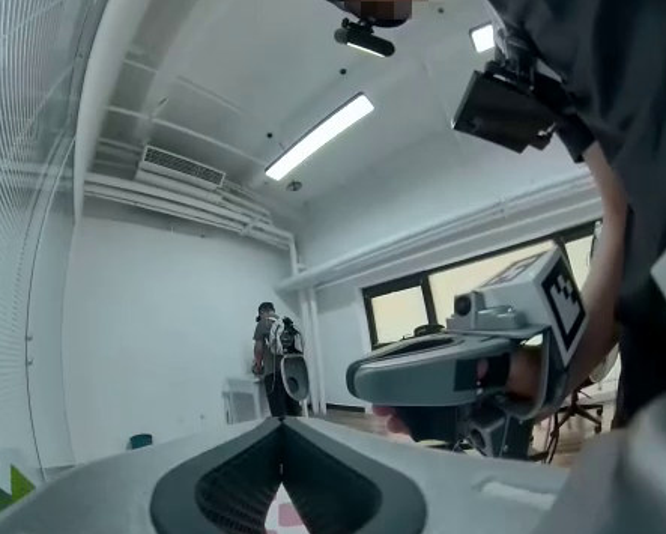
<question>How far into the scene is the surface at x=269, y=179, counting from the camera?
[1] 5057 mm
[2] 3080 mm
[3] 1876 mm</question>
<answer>[2]</answer>
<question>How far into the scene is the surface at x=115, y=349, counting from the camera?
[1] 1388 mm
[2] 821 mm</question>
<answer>[1]</answer>
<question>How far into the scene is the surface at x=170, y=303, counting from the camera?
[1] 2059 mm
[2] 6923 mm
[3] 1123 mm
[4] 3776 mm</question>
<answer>[1]</answer>
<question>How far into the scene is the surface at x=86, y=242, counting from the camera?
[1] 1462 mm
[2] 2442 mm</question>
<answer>[1]</answer>
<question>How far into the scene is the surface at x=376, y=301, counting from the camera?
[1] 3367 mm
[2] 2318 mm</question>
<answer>[1]</answer>
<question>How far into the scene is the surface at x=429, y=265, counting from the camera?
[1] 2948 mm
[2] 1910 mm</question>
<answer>[1]</answer>
